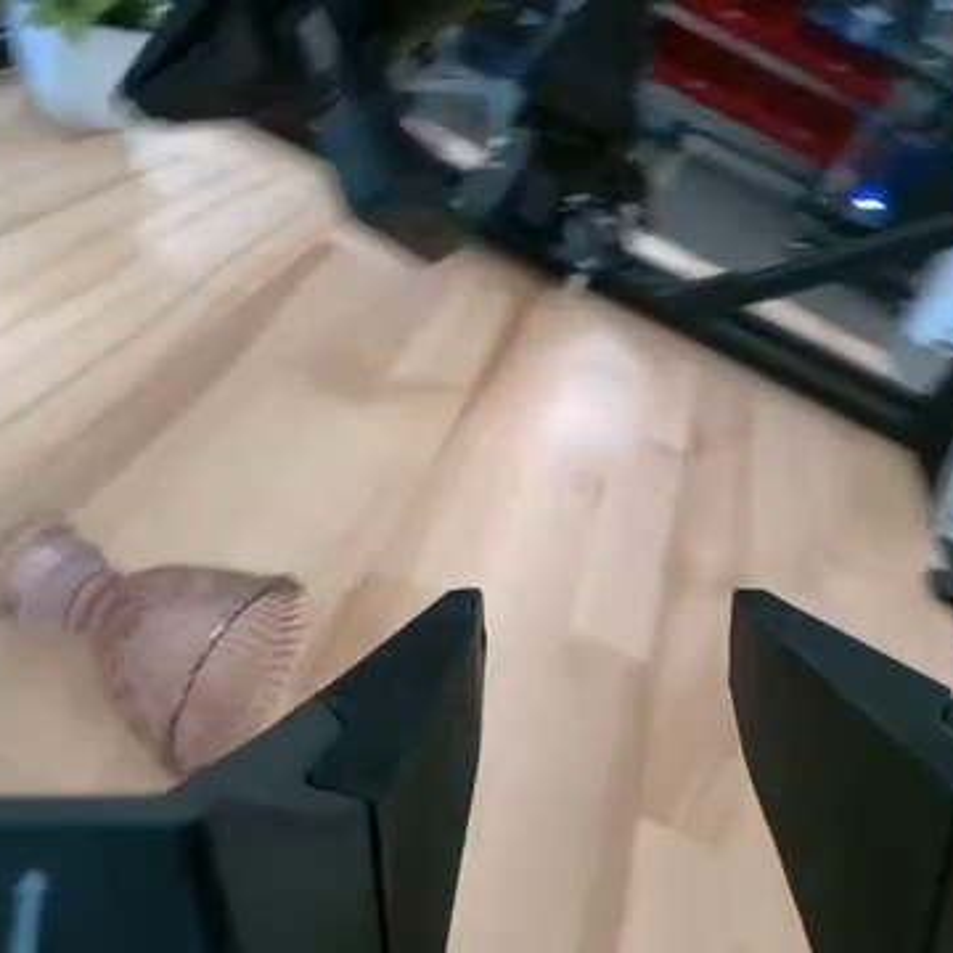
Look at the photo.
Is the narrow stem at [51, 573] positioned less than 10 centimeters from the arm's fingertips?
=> no
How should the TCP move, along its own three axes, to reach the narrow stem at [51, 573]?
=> left 17.9 centimeters, down 7.5 centimeters, forward 17.2 centimeters
